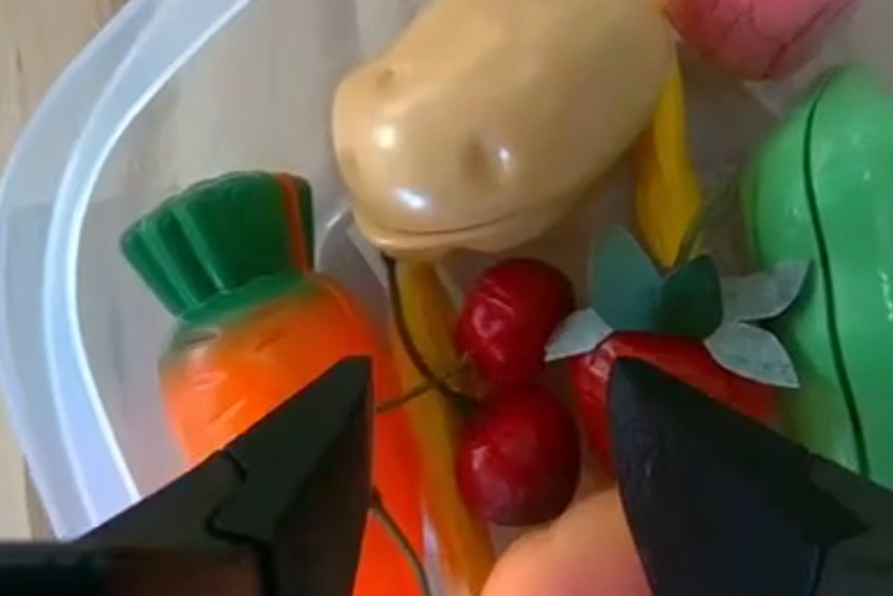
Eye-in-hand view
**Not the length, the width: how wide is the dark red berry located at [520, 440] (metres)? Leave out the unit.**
0.020

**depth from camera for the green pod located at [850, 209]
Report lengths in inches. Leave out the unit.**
4.5

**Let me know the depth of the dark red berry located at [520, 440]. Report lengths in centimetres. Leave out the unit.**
12.6

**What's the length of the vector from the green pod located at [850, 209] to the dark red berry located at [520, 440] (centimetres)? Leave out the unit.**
6.3

